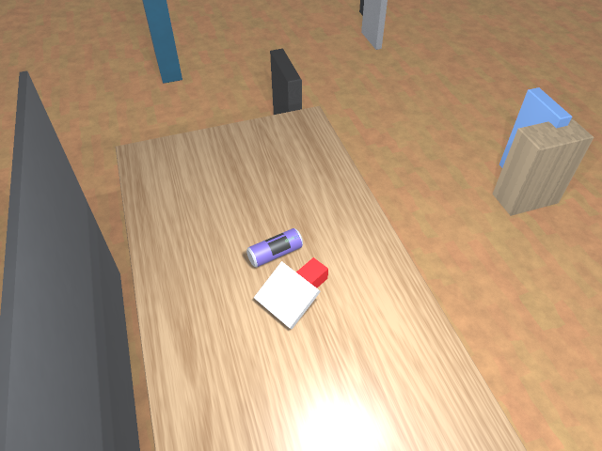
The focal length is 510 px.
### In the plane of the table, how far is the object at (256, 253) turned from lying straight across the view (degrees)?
30

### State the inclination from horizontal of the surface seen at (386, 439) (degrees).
0

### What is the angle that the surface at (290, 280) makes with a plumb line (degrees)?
63

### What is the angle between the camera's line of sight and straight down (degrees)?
42

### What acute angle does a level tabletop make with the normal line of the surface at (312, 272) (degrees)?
90

